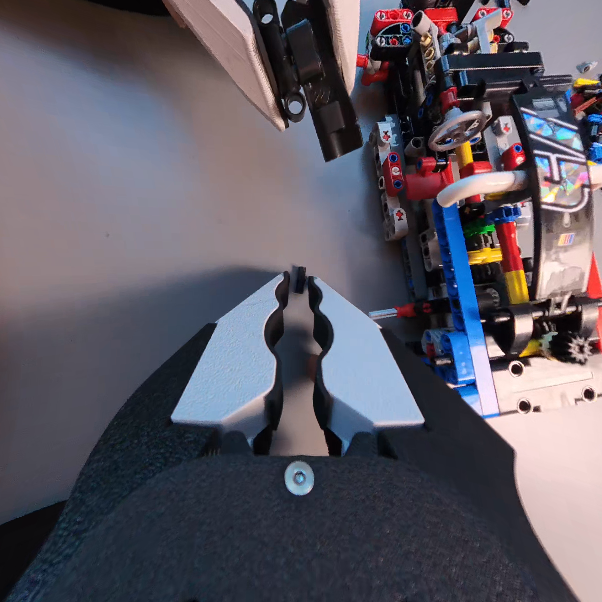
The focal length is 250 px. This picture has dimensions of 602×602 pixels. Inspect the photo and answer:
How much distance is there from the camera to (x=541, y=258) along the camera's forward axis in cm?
10.1

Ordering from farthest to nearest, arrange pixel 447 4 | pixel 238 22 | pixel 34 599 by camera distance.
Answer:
1. pixel 447 4
2. pixel 238 22
3. pixel 34 599

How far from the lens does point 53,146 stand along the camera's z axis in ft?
0.488

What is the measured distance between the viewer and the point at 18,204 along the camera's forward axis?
14.4cm

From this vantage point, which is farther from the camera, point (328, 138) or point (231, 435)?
point (328, 138)

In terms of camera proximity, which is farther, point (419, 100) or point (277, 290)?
point (419, 100)

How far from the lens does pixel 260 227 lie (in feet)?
0.513

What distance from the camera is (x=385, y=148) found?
0.155 m

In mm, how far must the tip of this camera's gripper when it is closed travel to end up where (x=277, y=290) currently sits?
36

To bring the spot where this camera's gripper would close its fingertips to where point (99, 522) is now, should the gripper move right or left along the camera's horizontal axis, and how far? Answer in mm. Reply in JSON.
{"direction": "left", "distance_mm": 37}

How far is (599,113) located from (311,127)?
0.213 meters

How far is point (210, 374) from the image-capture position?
7.6cm

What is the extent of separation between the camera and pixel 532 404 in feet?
0.366

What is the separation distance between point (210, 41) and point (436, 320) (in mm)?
159

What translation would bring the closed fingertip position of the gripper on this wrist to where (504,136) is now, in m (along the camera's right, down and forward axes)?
(0.131, -0.092, 0.010)

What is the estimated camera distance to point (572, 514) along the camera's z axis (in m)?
0.159

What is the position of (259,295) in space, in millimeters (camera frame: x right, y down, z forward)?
(-18, -2, 112)

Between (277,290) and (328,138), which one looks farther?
(277,290)

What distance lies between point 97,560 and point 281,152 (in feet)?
0.604

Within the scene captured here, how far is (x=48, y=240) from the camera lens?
5.67 inches

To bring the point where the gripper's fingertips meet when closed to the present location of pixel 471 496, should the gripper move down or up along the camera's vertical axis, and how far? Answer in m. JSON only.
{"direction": "down", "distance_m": 0.053}

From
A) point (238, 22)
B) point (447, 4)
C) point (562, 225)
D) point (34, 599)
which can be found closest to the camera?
point (34, 599)

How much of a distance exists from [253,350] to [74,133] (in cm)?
17.9

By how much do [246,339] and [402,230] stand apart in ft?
0.371

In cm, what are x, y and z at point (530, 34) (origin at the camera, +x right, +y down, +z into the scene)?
(16.9, -19.7, 18.6)

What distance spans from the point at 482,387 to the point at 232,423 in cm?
10.8

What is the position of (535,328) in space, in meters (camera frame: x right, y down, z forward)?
(0.106, 0.013, 0.114)
